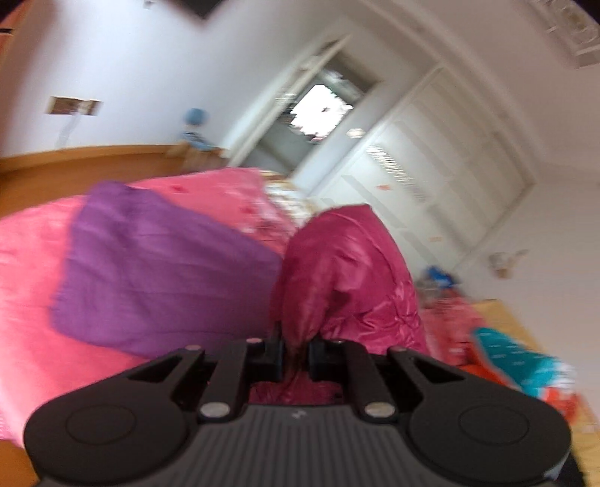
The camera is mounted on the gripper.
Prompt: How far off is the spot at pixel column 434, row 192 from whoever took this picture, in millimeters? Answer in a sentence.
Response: In this image, the depth of the spot at pixel column 434, row 192 is roughly 2252 mm.

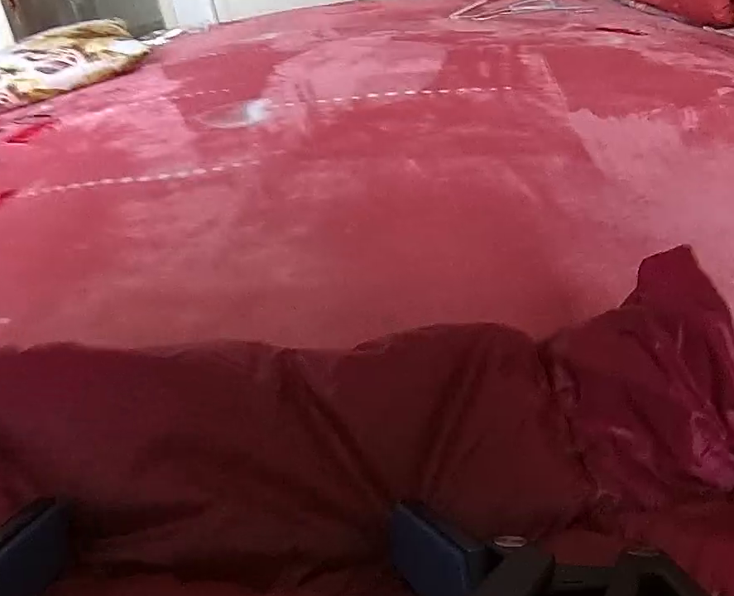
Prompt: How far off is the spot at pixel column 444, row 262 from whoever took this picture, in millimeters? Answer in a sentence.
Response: In this image, the depth of the spot at pixel column 444, row 262 is roughly 322 mm.

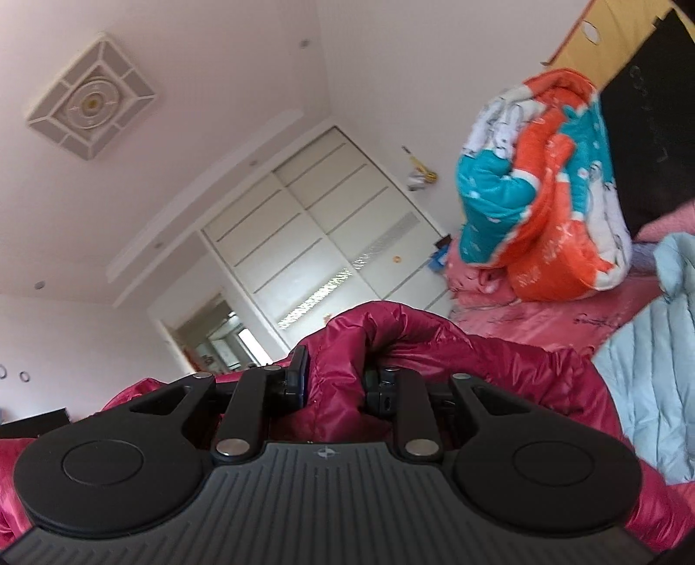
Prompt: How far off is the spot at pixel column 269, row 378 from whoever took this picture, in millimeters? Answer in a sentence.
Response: In this image, the depth of the spot at pixel column 269, row 378 is roughly 90 mm.

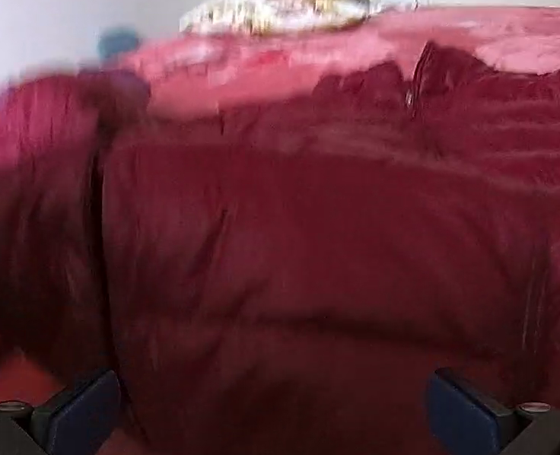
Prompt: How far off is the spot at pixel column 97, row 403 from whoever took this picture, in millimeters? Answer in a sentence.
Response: In this image, the depth of the spot at pixel column 97, row 403 is roughly 113 mm.

